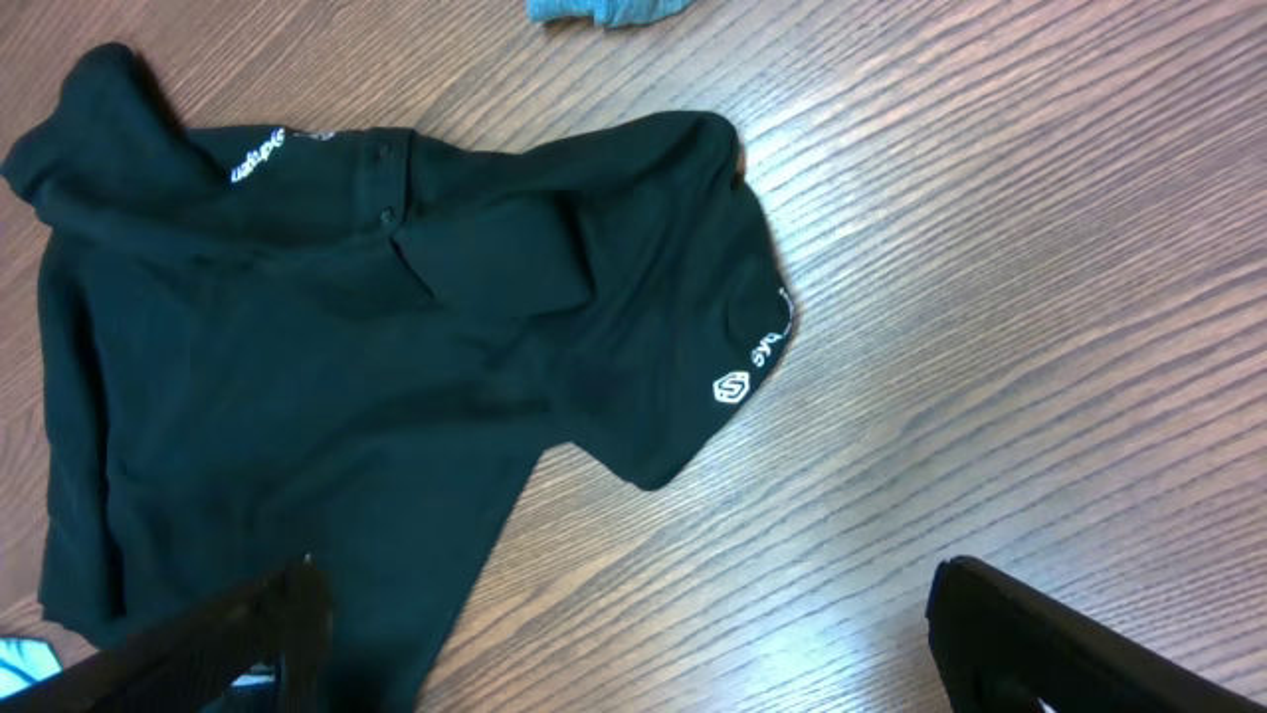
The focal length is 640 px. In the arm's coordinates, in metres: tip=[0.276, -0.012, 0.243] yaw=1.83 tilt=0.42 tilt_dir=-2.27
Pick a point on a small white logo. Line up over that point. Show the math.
Small white logo: at (733, 385)
Where the gripper would land: (746, 384)
Offset right in the image: about -0.005 m
Offset up in the image: about -0.001 m
Image right, in the arm's axes = (cos(yaw), sin(yaw)) = (cos(1.83), sin(1.83)) = (-0.256, 0.967)
Image up, in the arm's axes = (-sin(yaw), cos(yaw)) = (-0.967, -0.256)
Move = offset right * image right + offset up * image up = -0.005 * (-0.256, 0.967) + (-0.001) * (-0.967, -0.256) = (0.002, -0.005) m
Goal = tip + move = (0.276, -0.012) + (0.002, -0.005) = (0.278, -0.017) m
Length of the move = sqrt(0.002^2 + (-0.005)^2) = 0.005 m
Lined up before the move (within 0.02 m)? 0.005 < 0.02, so yes
